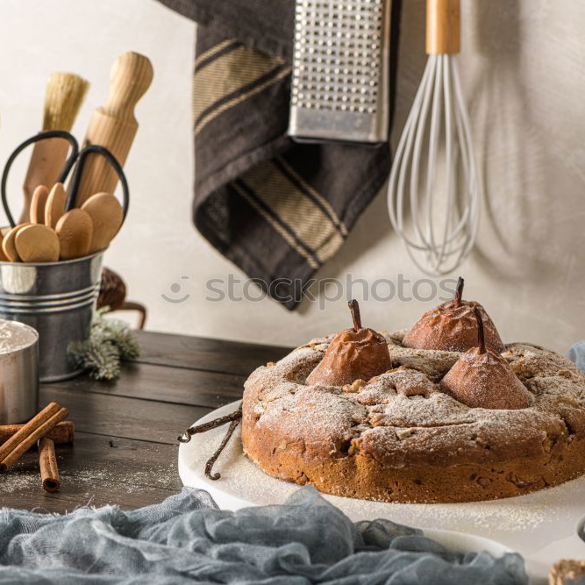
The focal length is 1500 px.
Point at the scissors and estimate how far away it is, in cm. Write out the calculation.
Location: (67, 167)
Endpoints: (2, 171), (122, 167)
Apparent span = sqrt((122 - 2)^2 + (171 - 167)^2) = 120 px
Actual span: about 10.1 cm
Depth = focal length * actual span / apparent span = 1500 * 10.1 / 120 = 126.2 cm
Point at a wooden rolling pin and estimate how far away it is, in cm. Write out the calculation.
Location: (115, 124)
Endpoints: (80, 206), (138, 53)
Apparent span = sqrt((138 - 80)^2 + (206 - 53)^2) = 164 px
Actual span: about 13.9 cm
Depth = focal length * actual span / apparent span = 1500 * 13.9 / 164 = 127.1 cm
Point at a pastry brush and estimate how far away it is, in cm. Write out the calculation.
Location: (53, 119)
Endpoints: (24, 221), (73, 74)
Apparent span = sqrt((73 - 24)^2 + (221 - 74)^2) = 155 px
Actual span: about 13.4 cm
Depth = focal length * actual span / apparent span = 1500 * 13.4 / 155 = 129.7 cm
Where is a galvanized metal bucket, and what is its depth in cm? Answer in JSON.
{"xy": [43, 303], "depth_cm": 123.2}
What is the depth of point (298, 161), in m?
1.465
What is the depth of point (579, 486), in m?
1.012
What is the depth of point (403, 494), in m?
0.987
